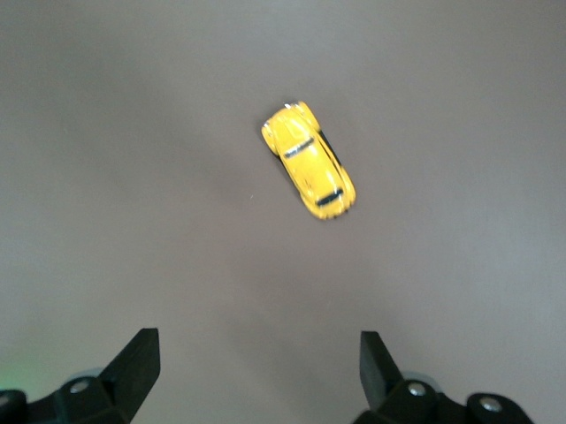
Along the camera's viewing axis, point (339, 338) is 34.9 cm out.
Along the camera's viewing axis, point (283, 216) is 33.2 cm out.
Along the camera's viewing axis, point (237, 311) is 35.6 cm out.
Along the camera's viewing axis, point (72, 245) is 36.2 cm out.
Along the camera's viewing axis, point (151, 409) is 39.2 cm out.
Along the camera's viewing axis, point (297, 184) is 29.3 cm out.
